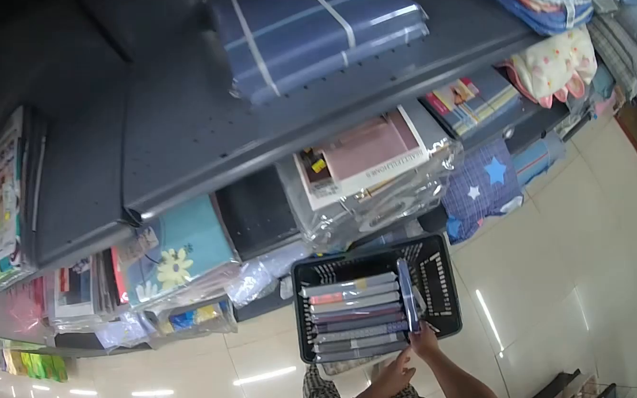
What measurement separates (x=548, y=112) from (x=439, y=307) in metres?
0.864

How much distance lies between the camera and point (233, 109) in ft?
1.133

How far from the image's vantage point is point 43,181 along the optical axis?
375mm

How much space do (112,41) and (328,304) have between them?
0.797m

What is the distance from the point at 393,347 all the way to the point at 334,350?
0.508 ft

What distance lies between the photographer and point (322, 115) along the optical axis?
1.047ft

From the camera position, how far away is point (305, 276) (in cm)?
94.7

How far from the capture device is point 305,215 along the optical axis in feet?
1.626

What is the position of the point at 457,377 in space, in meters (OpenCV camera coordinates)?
(0.276, 0.352, 0.441)

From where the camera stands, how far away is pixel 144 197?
0.315 m

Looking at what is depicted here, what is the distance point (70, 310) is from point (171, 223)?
0.446 metres

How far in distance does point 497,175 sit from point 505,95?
10.30 inches

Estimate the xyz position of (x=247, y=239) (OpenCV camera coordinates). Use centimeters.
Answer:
(-15.5, 9.3, 63.2)

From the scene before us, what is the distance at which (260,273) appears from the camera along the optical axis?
87.7 centimetres

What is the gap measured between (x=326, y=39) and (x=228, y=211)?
1.644 feet

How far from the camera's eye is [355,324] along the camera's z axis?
2.399 ft

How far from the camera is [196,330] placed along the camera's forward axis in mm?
1193

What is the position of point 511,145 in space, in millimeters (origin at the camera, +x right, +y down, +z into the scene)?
(696, -163, 865)
